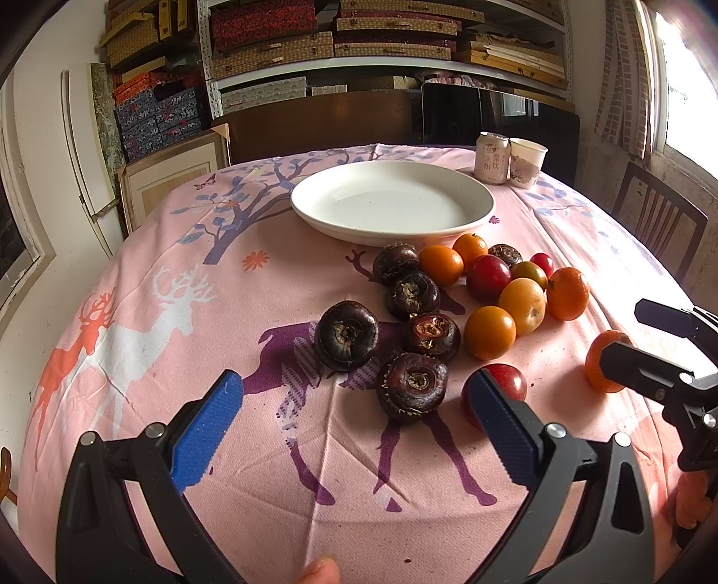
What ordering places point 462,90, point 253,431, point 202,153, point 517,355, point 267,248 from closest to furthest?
point 253,431, point 517,355, point 267,248, point 462,90, point 202,153

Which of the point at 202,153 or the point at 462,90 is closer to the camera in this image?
the point at 462,90

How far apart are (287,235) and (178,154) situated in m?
1.130

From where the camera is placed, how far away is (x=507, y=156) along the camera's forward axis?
0.392 meters

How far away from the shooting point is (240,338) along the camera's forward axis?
0.207 meters

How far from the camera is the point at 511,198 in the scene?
14.93 inches

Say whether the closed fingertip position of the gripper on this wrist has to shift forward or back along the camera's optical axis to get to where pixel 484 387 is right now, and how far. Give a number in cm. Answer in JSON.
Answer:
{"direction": "back", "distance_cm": 3.4}

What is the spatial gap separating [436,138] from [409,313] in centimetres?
114.5

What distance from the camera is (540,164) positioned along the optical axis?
0.372 meters

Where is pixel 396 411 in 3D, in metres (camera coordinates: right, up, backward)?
(0.022, -0.063, -0.140)

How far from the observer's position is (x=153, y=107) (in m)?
0.860

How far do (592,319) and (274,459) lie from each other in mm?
286

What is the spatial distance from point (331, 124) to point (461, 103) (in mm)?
588

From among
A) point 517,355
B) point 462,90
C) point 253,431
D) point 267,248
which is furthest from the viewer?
point 462,90

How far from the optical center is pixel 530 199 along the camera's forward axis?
0.374 meters

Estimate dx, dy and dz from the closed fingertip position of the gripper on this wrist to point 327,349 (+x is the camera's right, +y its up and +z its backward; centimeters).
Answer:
(-1.7, 0.1, -4.1)

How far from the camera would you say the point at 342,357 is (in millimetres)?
171

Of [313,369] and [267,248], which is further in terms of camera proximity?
[267,248]

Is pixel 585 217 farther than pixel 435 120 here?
No

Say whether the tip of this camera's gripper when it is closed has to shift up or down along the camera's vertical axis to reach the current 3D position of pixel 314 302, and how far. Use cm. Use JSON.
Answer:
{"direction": "up", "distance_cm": 2.9}

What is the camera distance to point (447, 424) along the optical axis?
14.6cm

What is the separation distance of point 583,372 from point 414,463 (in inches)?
5.91

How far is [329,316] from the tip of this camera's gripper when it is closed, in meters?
0.055

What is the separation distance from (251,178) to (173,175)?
877 mm

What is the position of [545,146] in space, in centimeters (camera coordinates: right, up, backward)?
(98.8, 77.9, -102.5)

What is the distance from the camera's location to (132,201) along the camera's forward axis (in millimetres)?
991

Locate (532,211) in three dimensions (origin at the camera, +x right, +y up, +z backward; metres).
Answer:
(0.270, 0.128, -0.343)
